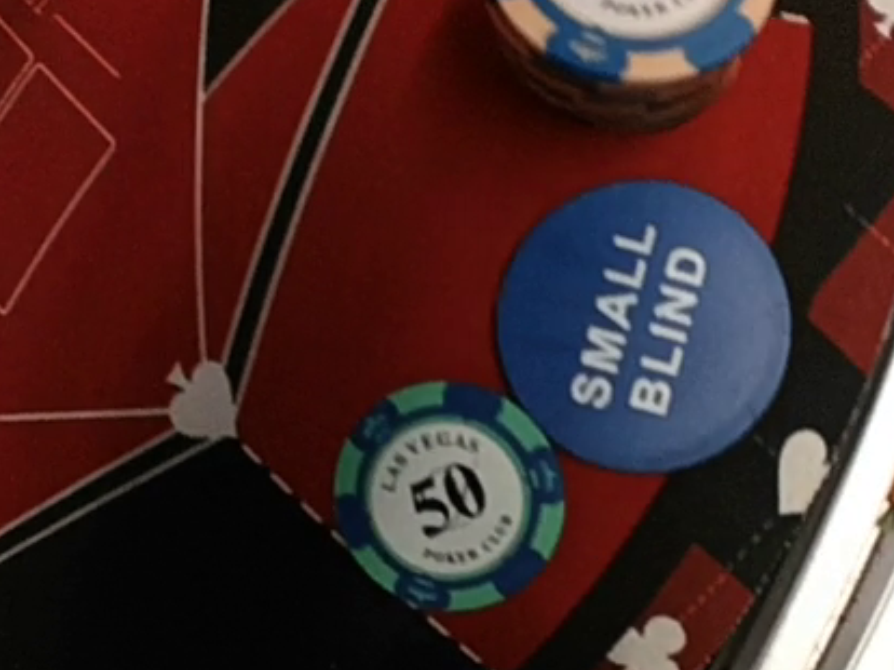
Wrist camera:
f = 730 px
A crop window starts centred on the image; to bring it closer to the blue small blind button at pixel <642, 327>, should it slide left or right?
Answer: right
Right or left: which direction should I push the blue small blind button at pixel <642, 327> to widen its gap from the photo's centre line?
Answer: right
